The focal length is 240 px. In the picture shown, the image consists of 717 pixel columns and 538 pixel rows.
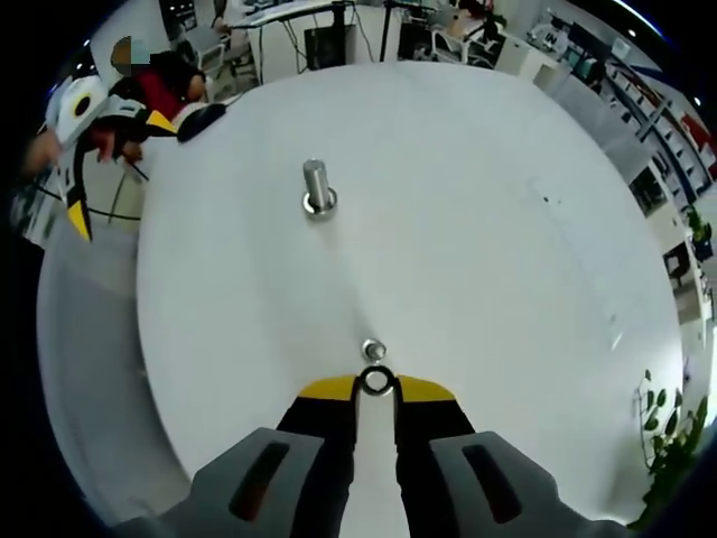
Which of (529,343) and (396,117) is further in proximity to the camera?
(396,117)

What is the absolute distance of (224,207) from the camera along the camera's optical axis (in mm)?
240

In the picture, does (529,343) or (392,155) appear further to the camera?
(392,155)

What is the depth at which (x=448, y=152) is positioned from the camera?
286mm

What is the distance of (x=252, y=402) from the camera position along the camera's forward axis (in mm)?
173

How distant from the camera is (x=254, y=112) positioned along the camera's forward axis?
312 millimetres

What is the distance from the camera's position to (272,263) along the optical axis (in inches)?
8.64

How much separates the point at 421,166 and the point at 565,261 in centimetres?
23.5

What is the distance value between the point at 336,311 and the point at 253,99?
441mm

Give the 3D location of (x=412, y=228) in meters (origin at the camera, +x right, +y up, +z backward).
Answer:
(0.047, 0.048, -0.240)

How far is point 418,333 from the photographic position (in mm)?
204

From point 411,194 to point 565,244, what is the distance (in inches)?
9.29

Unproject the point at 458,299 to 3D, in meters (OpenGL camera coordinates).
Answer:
(0.088, -0.024, -0.216)

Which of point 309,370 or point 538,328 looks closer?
point 309,370

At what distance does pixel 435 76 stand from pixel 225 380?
0.67 m

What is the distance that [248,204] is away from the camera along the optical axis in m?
0.24

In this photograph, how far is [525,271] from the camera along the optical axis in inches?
9.08
